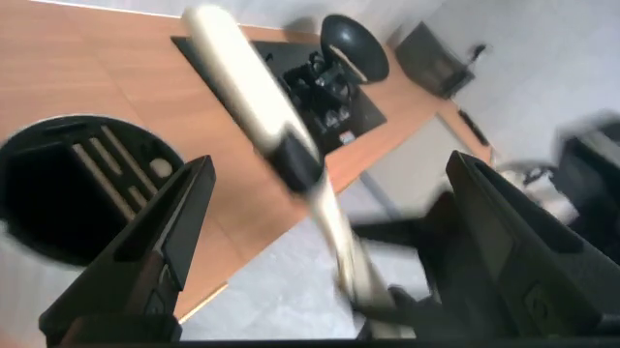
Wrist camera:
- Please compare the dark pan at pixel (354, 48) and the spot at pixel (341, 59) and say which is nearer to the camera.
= spot at pixel (341, 59)
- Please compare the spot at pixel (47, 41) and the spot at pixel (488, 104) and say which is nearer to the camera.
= spot at pixel (47, 41)
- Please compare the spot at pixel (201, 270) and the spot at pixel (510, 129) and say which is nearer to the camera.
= spot at pixel (201, 270)
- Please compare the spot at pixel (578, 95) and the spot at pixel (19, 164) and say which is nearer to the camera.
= spot at pixel (19, 164)
